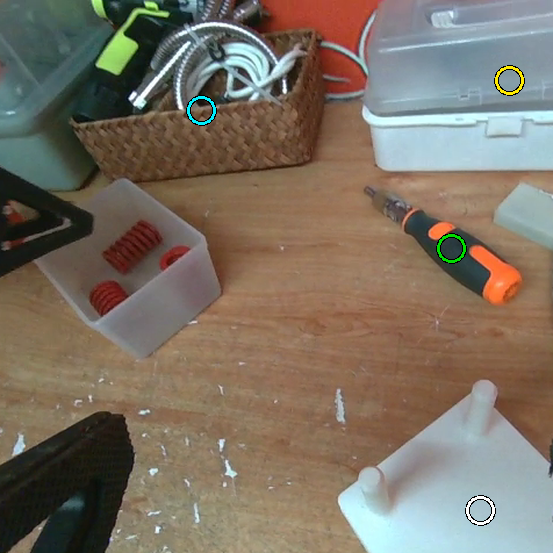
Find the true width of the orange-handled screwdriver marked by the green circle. 1.3 inches
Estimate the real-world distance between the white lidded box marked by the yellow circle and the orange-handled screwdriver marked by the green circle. 6.3 inches
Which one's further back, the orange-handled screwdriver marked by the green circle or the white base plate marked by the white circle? The orange-handled screwdriver
